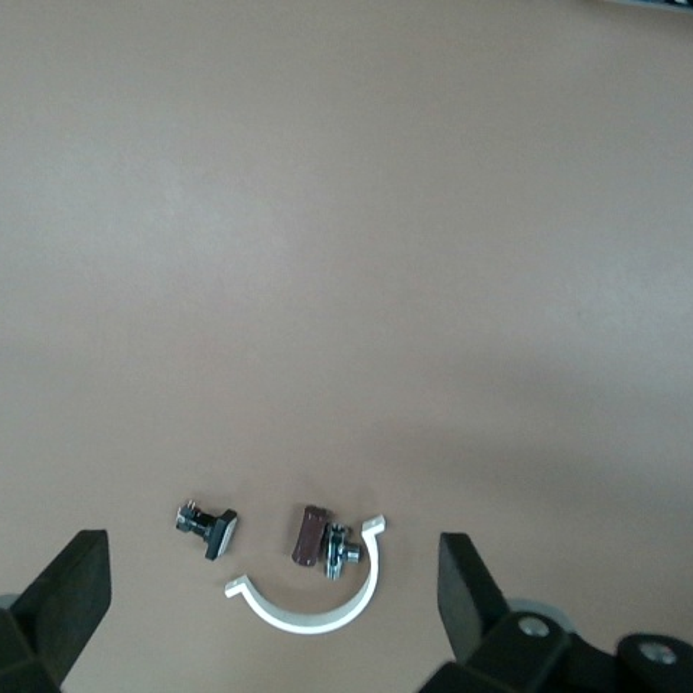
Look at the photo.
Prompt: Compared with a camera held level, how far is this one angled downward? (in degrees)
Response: 84

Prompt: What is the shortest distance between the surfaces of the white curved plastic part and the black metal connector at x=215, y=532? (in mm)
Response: 35

